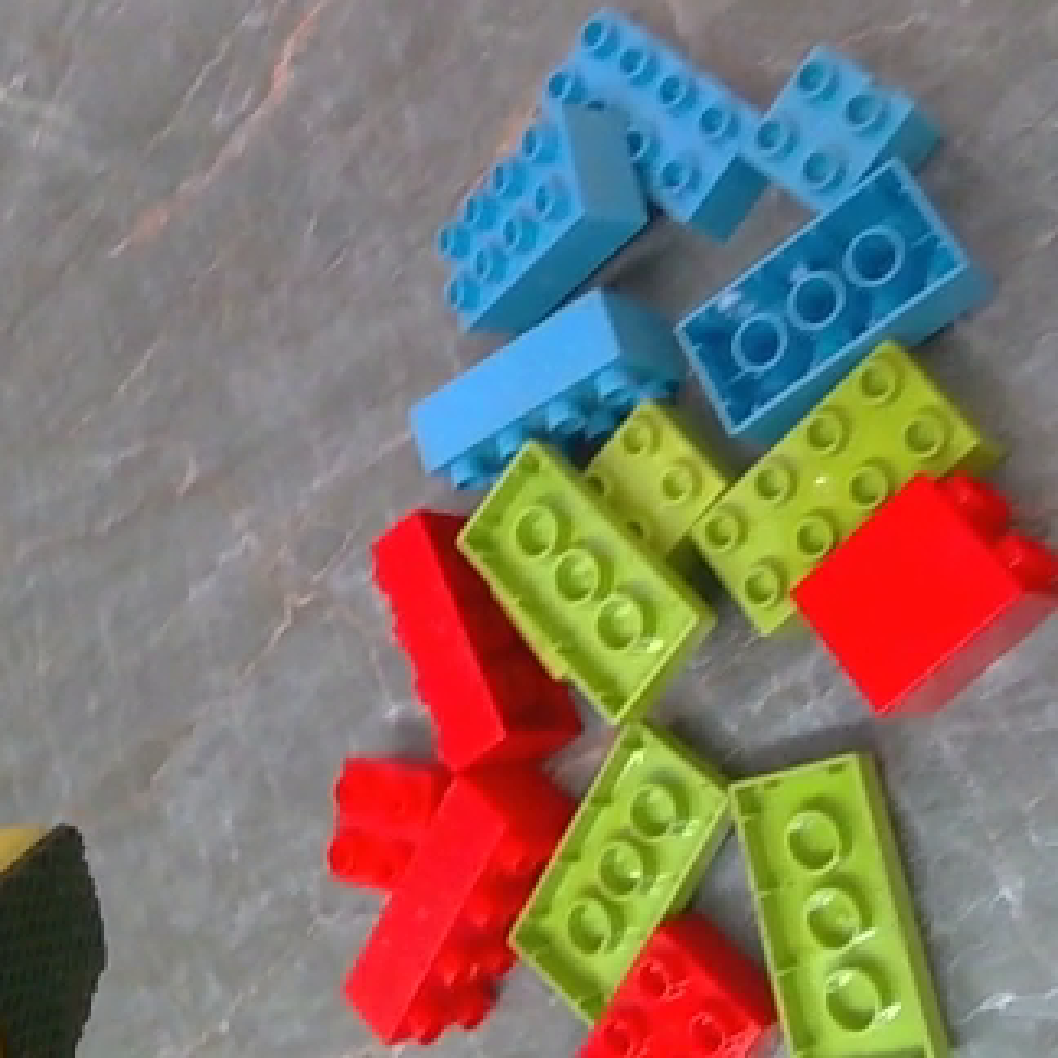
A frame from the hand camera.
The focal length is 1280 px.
Input: Suppose a pointer is wrongly resting on the lime brick seen at (635, 850) instead of the blue brick seen at (876, 269). To fix it, should it slide right or left in the picture?
a. left b. right
Output: b
Input: From this camera angle, which side of the lime brick seen at (635, 850) should you avoid searching to find the blue brick seen at (876, 269): right or left?
a. left b. right
Output: a
